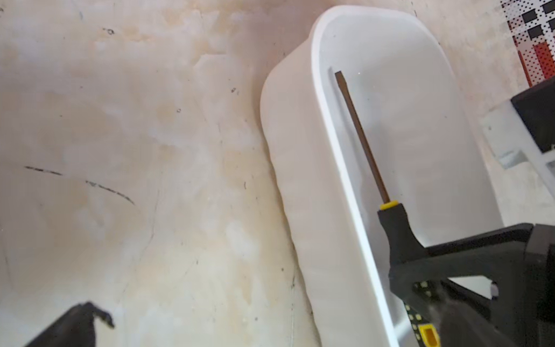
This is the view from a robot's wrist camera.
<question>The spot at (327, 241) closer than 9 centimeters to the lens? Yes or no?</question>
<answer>No.</answer>
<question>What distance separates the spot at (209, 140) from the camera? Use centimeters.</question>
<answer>20.3 centimeters.</answer>
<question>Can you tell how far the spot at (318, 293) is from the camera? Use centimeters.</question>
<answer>21.3 centimeters.</answer>
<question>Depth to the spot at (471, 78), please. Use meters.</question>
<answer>0.473 meters.</answer>
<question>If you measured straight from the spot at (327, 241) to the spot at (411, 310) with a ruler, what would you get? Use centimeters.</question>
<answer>8.7 centimeters.</answer>
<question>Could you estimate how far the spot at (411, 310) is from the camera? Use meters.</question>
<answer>0.241 meters.</answer>
